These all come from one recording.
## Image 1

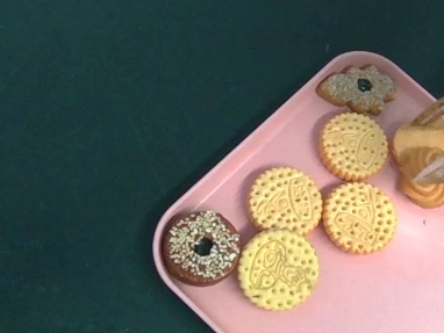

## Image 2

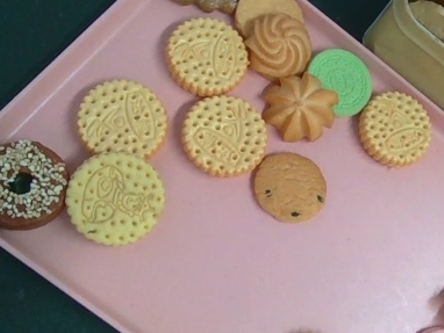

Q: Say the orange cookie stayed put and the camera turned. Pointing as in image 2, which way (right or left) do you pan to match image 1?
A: left
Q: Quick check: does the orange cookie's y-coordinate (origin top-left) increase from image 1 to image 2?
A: no
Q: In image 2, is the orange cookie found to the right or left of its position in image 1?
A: left
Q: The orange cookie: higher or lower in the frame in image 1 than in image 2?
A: lower
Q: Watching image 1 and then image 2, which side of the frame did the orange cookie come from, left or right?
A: right
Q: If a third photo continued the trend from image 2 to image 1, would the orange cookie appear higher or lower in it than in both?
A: lower
